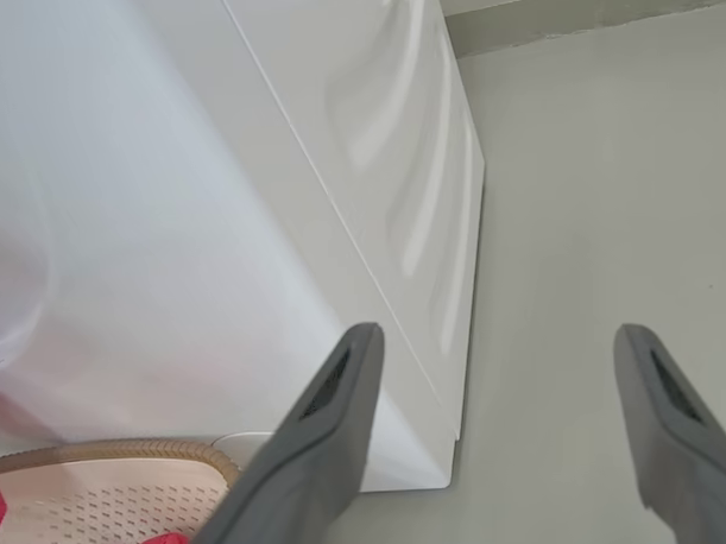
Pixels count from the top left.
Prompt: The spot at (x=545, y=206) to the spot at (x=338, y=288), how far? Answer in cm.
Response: around 40.2 cm

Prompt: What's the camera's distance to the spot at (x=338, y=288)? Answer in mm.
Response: around 311 mm

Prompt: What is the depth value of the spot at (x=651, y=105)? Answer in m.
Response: around 0.692 m

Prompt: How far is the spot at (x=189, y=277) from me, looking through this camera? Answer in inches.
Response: around 11.6 in

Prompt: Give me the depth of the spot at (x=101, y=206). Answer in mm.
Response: around 271 mm

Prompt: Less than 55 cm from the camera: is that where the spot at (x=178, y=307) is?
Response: yes

